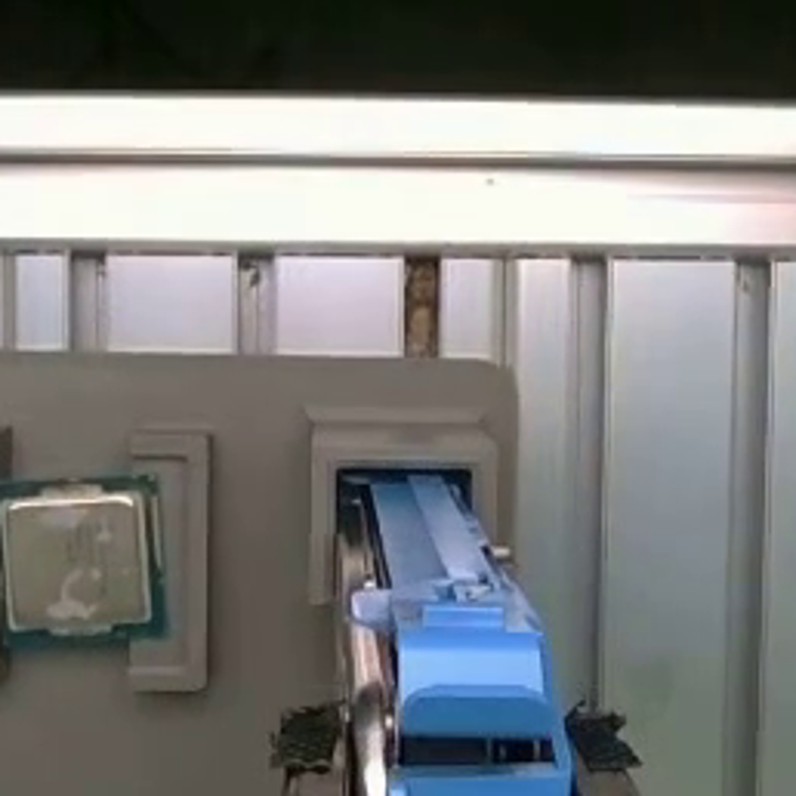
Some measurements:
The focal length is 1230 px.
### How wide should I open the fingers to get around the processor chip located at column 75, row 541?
3.5 cm wide.

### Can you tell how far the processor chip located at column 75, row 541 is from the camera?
Maybe 27.2 cm.

